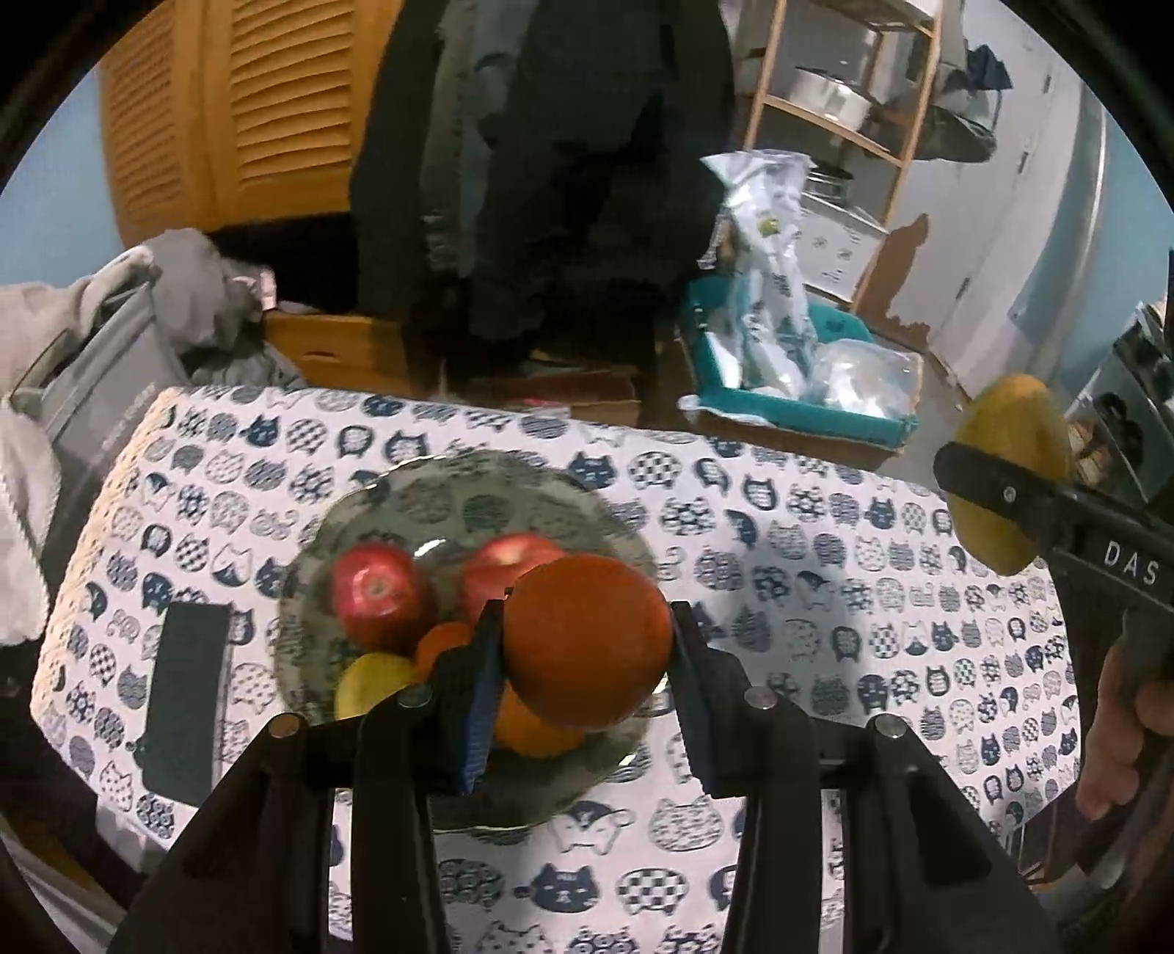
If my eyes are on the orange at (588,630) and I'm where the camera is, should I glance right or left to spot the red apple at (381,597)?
left

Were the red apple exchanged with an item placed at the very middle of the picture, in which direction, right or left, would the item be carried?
left

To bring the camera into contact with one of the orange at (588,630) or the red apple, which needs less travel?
the orange

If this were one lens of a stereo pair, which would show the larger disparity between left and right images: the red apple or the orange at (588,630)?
the orange

